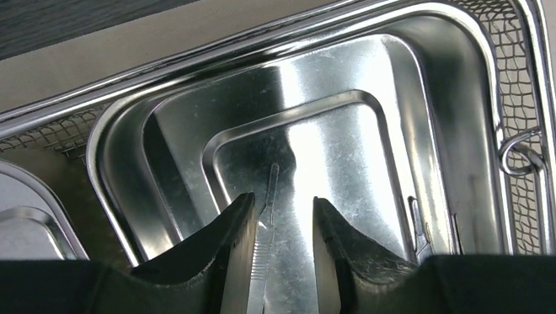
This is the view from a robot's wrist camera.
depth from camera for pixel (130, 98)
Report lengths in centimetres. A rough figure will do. I'd say 13 centimetres.
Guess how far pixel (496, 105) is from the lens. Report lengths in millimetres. The camera is 142 millimetres from pixel (496, 105).
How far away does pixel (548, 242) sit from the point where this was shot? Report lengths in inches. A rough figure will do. That's 6 inches.
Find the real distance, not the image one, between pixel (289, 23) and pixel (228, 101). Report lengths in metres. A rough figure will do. Estimated: 0.07 metres.
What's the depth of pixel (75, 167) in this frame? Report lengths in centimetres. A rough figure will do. It's 17 centimetres away.
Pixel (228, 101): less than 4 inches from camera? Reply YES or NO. NO
